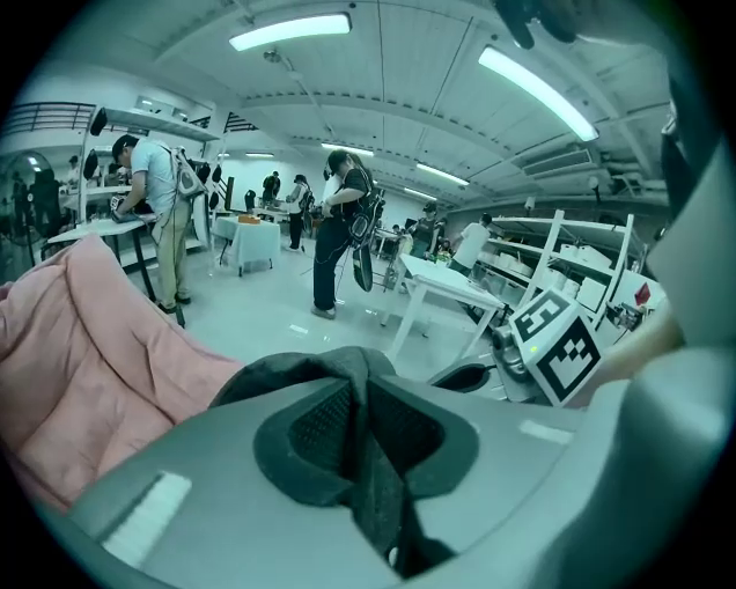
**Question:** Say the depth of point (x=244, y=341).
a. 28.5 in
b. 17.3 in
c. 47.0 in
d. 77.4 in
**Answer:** c. 47.0 in

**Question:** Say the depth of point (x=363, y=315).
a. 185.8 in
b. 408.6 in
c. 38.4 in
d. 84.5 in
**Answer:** d. 84.5 in

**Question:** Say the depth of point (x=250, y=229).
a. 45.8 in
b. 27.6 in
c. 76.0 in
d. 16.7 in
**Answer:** c. 76.0 in

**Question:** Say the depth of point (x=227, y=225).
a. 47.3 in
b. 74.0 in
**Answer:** b. 74.0 in

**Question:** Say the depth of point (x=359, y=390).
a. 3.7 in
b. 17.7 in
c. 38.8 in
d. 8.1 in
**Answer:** a. 3.7 in

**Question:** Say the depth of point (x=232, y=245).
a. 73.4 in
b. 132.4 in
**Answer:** a. 73.4 in

